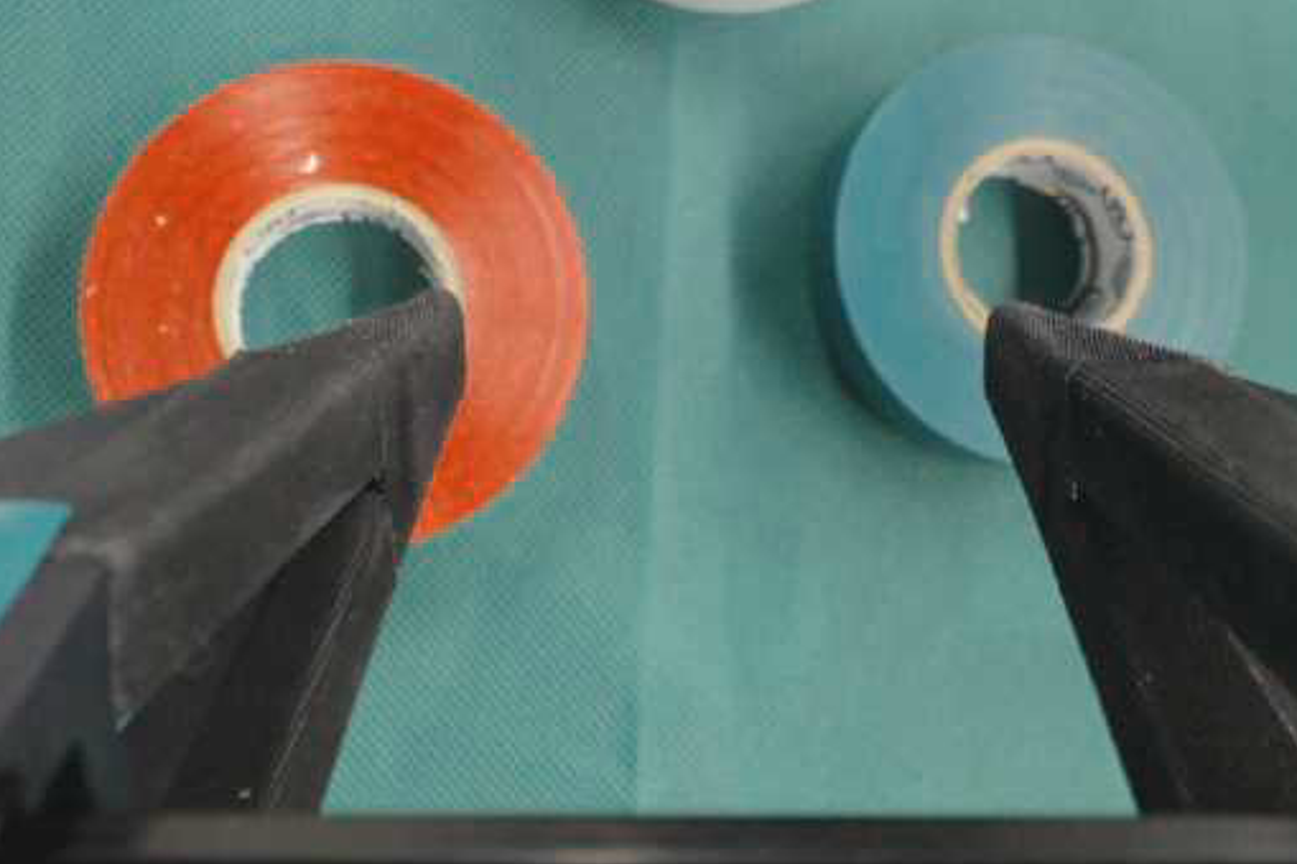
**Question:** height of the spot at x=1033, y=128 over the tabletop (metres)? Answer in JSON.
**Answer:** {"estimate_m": 0.019}

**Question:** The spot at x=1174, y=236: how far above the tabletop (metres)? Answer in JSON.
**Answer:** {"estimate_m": 0.019}

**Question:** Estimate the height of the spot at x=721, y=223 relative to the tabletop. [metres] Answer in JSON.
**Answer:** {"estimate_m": 0.000}

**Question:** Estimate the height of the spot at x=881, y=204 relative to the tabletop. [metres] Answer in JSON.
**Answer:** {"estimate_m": 0.019}

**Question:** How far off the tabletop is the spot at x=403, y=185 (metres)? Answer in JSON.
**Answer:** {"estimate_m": 0.018}

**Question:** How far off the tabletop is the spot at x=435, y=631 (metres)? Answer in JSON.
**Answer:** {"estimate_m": 0.000}

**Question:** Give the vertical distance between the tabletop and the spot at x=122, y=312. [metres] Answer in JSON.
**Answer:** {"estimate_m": 0.018}

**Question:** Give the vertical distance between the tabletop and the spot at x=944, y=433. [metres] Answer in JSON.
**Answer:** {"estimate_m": 0.019}

